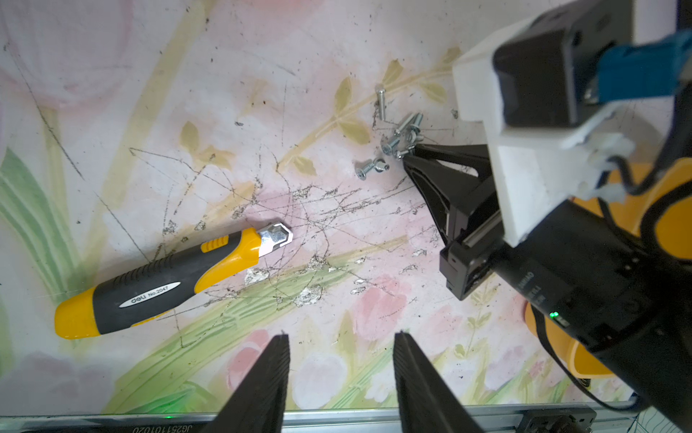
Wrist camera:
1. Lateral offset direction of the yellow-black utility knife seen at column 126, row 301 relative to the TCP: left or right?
To reach the yellow-black utility knife seen at column 126, row 301, the hand has to go left.
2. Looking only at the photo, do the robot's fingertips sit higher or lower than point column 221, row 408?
In the photo, the robot's fingertips appear higher than point column 221, row 408.
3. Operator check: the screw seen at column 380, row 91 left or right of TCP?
To reach the screw seen at column 380, row 91, the hand has to go right.
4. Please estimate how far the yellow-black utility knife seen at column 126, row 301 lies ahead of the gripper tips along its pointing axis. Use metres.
The gripper's remaining advance to be level with the yellow-black utility knife seen at column 126, row 301 is 0.058 metres.
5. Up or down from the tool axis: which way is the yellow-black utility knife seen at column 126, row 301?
In the tool frame, the vertical direction toward the yellow-black utility knife seen at column 126, row 301 is down.
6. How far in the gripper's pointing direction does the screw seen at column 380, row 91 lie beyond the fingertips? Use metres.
The forward offset of the screw seen at column 380, row 91 from the gripper's fingertips along the approach axis is 0.156 metres.
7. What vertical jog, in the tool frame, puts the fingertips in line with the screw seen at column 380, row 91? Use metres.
The vertical component of the screw seen at column 380, row 91's offset from the gripper axis, in the wrist image, is 0.081 metres up.
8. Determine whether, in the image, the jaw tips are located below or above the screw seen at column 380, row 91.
The jaw tips appear below the screw seen at column 380, row 91 in the image.
